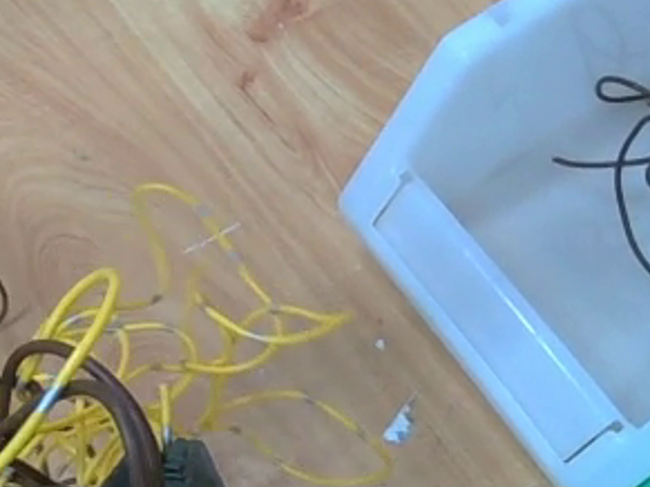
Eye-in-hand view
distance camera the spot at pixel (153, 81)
approximately 37.2 cm
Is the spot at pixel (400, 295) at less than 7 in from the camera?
no
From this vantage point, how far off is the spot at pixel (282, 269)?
approximately 33.2 cm
